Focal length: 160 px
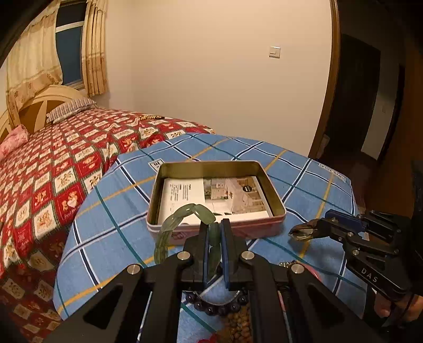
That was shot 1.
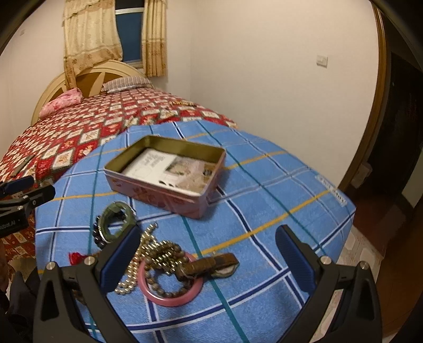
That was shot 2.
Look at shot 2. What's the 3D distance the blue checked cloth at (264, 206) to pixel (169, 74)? 255.9 cm
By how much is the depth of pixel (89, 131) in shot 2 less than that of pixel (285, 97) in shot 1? 56.0 cm
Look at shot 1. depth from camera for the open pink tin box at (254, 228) 21.8 cm
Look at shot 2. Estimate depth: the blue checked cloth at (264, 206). 25.7 cm
